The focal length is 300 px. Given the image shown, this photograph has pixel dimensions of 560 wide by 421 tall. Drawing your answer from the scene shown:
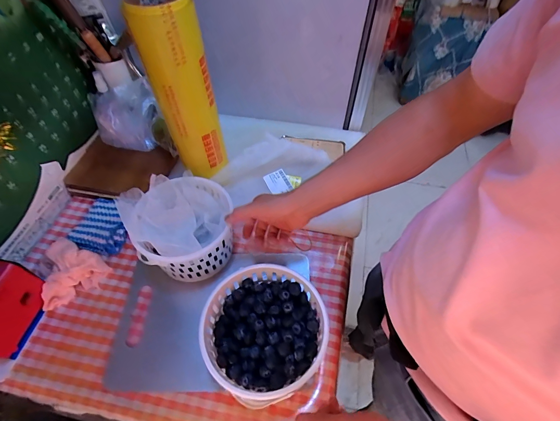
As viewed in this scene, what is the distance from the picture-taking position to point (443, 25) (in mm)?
1674

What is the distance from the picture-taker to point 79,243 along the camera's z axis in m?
0.622

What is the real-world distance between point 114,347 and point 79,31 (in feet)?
2.066

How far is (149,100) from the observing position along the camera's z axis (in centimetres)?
69.9

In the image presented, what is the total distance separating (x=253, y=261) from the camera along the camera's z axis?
23.77 inches

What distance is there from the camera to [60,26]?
601mm

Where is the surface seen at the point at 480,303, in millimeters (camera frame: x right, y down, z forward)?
(174, 80, 264)

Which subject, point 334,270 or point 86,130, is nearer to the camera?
point 334,270

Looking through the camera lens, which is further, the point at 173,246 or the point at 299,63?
the point at 299,63

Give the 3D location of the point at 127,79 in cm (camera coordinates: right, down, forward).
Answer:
(-36.6, -31.3, 73.2)

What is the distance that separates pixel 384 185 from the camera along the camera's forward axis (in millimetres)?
439

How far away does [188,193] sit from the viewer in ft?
1.862

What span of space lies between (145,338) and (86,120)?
0.541 metres

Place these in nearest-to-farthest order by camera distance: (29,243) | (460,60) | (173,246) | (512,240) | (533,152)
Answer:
(533,152), (512,240), (173,246), (29,243), (460,60)

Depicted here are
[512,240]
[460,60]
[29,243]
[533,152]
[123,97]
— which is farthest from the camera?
[460,60]

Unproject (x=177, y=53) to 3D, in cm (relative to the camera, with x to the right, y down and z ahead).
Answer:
(-14.7, -22.5, 43.9)

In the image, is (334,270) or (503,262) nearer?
(503,262)

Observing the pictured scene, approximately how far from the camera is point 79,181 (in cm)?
69.5

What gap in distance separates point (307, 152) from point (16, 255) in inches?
24.92

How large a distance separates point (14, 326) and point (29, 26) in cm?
57.0

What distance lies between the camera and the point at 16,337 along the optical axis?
51.0 cm

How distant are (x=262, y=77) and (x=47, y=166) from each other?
663 millimetres

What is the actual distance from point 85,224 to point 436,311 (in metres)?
0.668
